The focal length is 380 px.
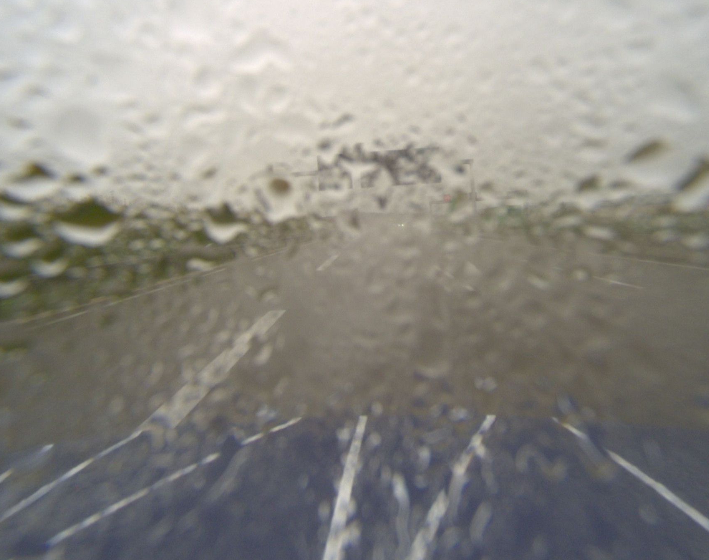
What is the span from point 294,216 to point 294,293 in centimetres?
5435

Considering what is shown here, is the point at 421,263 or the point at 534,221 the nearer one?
the point at 421,263

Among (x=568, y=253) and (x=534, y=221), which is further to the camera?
(x=534, y=221)

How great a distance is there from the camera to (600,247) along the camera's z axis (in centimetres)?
1692

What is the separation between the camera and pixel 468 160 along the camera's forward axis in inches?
1585

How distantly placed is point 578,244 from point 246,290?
16836mm

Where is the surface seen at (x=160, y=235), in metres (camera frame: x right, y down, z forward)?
(-10.44, -2.45, 20.44)

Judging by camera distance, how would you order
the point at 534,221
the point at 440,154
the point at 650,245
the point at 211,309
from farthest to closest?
the point at 440,154 → the point at 534,221 → the point at 650,245 → the point at 211,309

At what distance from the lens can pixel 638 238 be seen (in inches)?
574

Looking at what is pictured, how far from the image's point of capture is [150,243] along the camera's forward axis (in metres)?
19.1

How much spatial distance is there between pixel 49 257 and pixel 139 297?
20.8ft

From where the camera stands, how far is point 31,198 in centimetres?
1554

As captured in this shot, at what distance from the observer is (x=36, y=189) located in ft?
52.8

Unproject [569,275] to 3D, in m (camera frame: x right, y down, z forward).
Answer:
(6.15, -0.15, 10.70)

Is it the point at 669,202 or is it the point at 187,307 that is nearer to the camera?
the point at 669,202

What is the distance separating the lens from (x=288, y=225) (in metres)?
48.8

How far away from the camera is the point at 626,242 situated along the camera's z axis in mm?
15278

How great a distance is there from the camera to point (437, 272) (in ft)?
40.2

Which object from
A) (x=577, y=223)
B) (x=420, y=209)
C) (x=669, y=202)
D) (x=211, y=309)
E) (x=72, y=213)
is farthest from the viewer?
(x=577, y=223)

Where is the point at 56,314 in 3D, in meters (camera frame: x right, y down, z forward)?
(-6.11, 0.67, 8.09)

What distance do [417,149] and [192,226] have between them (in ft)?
85.9

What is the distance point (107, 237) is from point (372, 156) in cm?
3048

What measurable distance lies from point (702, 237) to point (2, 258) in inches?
879
